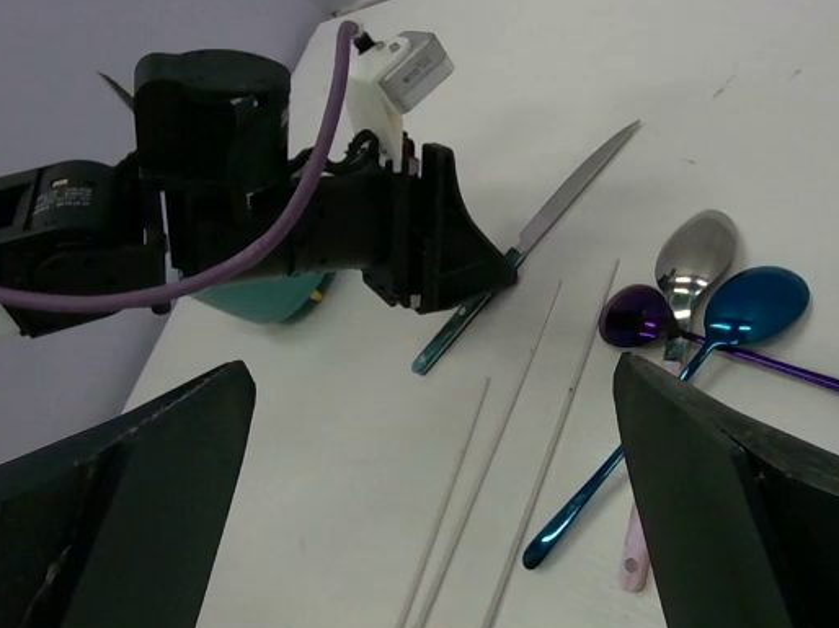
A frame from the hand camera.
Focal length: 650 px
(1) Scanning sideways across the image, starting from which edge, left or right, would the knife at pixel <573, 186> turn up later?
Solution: left
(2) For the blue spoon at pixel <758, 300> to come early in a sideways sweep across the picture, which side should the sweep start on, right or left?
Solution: right
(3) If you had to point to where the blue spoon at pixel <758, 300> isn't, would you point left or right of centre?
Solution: left
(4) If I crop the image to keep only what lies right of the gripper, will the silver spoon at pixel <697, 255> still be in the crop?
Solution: yes
